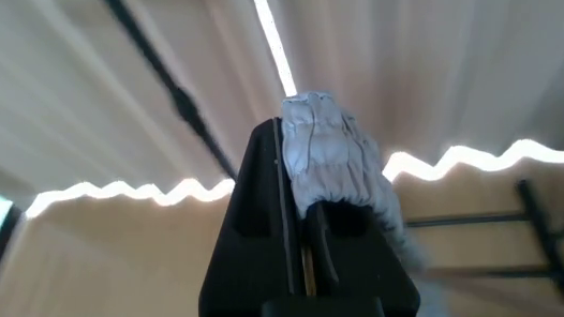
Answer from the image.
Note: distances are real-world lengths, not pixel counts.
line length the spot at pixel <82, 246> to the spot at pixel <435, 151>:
137.5cm.
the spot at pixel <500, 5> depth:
64.8cm.
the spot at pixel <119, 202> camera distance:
144.1cm.
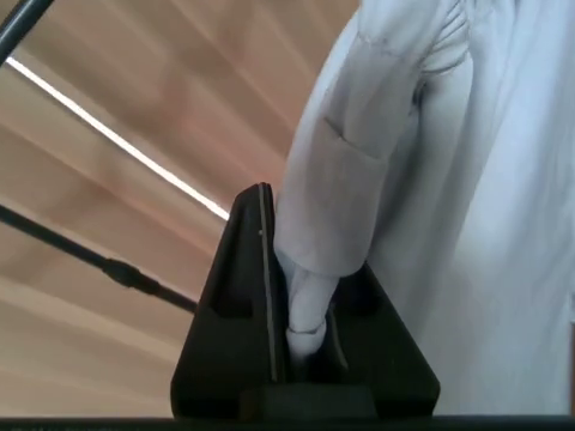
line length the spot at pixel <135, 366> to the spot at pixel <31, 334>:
31.3cm.
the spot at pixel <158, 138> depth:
74.8cm.
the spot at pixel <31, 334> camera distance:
85.7cm.
